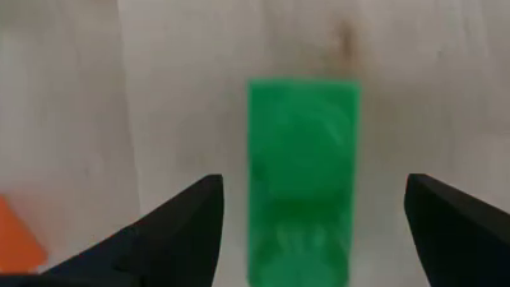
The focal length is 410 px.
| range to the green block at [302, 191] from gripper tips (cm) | 0.7 |
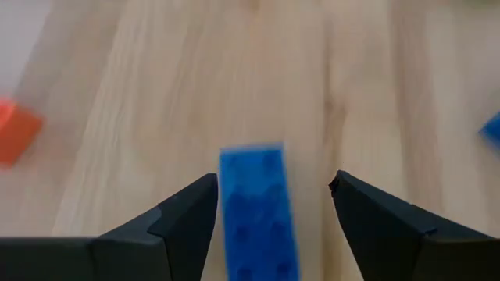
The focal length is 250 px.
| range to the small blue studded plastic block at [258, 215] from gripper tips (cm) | 1.7 |
